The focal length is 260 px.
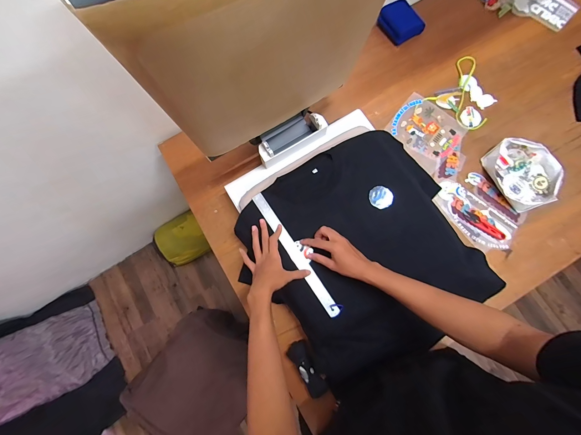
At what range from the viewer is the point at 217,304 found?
1.407 m

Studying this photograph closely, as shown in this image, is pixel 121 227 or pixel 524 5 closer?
pixel 524 5

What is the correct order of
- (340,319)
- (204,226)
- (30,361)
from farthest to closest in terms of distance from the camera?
1. (30,361)
2. (204,226)
3. (340,319)

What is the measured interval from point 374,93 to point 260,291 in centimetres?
69.3

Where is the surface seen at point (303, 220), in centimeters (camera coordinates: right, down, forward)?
(3.1, 0.8, 61.1)

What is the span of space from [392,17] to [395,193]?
0.586 metres

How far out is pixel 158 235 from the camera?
4.221 ft

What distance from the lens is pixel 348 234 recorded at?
616 mm

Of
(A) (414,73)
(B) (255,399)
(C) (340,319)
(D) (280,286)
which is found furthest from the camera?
(A) (414,73)

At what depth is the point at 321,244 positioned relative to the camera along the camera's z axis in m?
0.567

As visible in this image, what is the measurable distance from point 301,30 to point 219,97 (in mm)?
167

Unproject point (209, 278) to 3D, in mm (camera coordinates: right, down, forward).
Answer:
(-447, 339, 1435)

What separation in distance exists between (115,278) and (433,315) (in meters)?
1.630

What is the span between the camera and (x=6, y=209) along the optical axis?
1187 millimetres

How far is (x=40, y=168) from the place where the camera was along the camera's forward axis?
1163 mm

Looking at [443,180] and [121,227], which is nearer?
[443,180]

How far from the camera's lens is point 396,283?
0.503 metres

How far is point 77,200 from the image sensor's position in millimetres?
1336

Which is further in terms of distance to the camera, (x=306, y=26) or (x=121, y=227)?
(x=121, y=227)

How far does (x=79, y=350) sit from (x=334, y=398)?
58.88 inches

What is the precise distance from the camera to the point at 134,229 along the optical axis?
4.878 feet

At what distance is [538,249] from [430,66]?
62.1 centimetres

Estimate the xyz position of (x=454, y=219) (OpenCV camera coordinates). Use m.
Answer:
(0.456, 0.004, 0.717)
